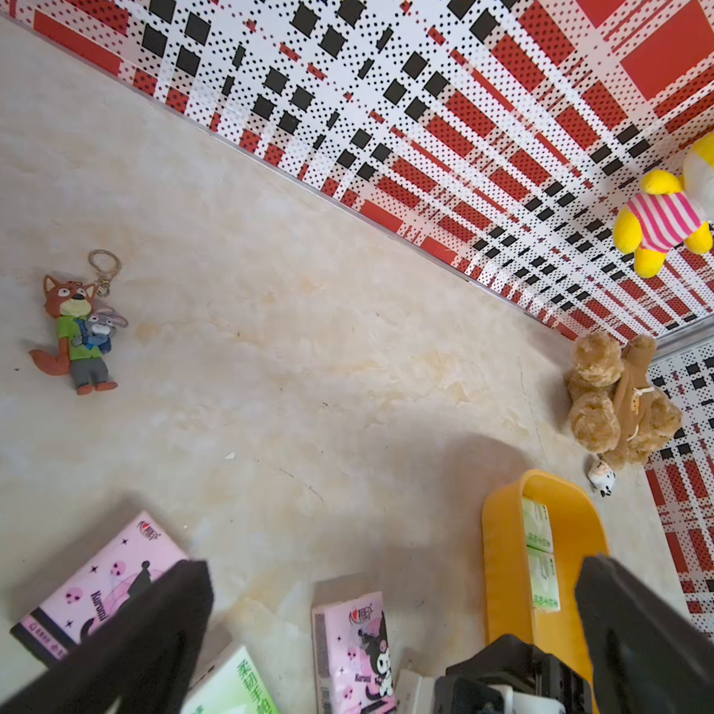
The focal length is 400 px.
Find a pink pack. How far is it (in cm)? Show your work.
Position in the image: (348, 626)
Endpoints: (315, 661), (388, 652)
Span in the image = √((388 − 315)² + (661 − 652)²) = 74 px
Real span ≈ 5.6 cm
Distance from the camera = focal length × real span ÷ span in the image = 400 × 5.6 ÷ 74 = 30.3 cm
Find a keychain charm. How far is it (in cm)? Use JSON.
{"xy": [87, 325], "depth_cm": 27.3}
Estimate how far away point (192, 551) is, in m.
0.275
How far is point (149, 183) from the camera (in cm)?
36.5
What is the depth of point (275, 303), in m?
0.399
